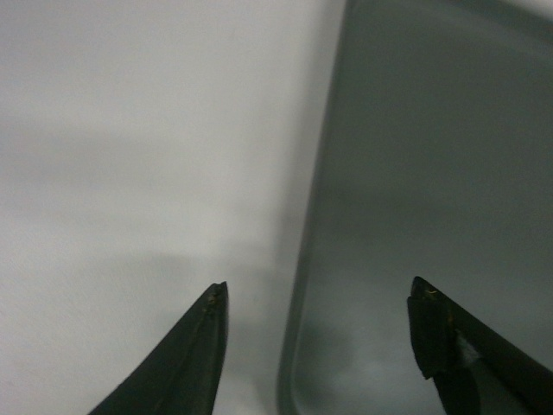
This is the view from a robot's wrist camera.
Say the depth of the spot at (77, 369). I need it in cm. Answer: 13.5
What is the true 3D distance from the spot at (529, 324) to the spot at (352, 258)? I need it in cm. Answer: 11.1
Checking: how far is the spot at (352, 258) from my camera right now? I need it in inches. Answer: 6.6
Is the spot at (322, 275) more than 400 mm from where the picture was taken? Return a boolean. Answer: false
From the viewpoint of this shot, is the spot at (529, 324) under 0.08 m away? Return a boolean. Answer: false
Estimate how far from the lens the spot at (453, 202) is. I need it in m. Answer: 0.190
